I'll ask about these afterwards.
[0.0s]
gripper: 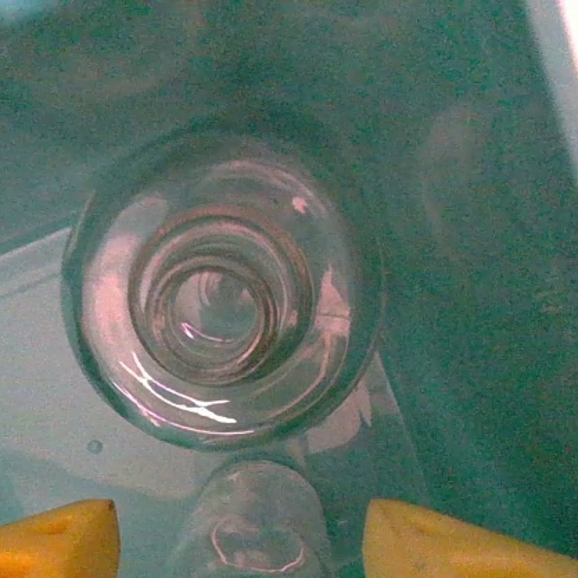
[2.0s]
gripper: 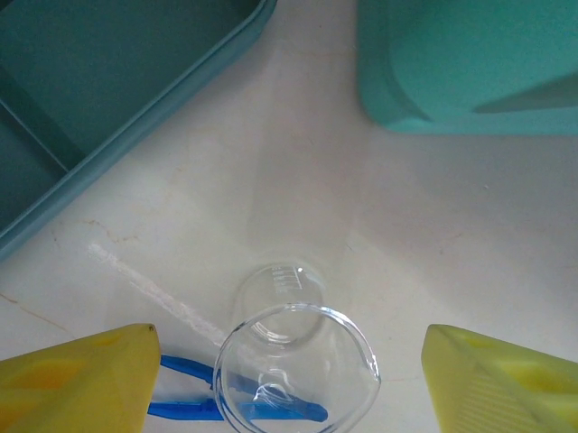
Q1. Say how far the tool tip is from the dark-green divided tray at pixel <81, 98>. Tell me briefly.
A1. 0.132 m in a straight line.

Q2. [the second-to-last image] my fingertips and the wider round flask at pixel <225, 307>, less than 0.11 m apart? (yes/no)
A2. yes

